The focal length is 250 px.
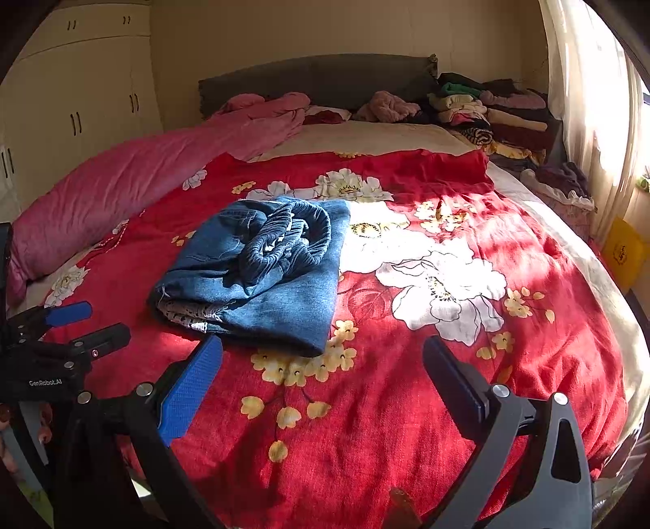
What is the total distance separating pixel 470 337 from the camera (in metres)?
0.182

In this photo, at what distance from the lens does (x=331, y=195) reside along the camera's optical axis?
424mm

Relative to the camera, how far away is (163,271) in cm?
29.3

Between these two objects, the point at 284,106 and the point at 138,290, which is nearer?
the point at 138,290

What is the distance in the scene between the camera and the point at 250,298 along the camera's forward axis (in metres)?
0.226

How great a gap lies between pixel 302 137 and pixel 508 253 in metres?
1.070

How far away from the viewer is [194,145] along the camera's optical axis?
629mm

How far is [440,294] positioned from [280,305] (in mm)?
151

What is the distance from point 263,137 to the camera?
35.28 inches

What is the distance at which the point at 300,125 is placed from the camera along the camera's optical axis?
1305 mm

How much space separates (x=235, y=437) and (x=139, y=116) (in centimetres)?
300.0

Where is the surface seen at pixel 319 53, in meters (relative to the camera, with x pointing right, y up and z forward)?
(-0.029, 1.851, 1.568)

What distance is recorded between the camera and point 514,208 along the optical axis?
1.201 feet

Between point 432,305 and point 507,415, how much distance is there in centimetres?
17.3

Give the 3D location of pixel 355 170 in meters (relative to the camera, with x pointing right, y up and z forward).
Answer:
(0.068, 0.201, 0.484)

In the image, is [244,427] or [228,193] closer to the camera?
[244,427]

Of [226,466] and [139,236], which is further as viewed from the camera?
[139,236]

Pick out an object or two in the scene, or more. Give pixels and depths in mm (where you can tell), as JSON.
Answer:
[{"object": "pants", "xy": [260, 269], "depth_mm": 198}, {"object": "yellow bag", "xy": [622, 252]}, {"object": "grey headboard", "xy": [317, 81], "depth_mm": 1596}]
